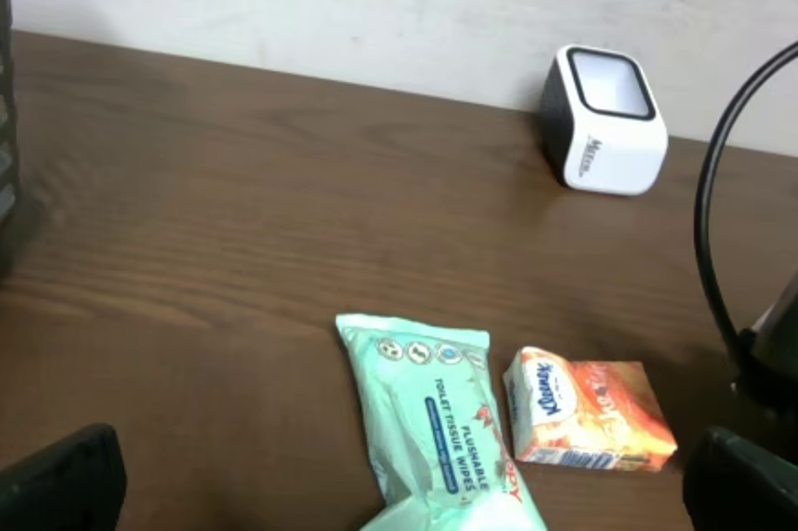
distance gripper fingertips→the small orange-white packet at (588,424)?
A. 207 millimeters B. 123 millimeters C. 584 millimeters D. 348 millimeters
A
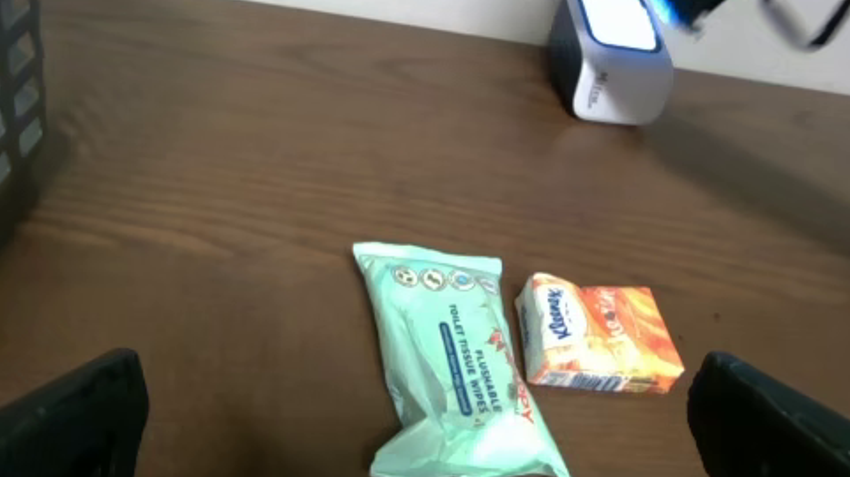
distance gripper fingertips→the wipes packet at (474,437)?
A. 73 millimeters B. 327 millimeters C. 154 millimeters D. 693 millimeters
C
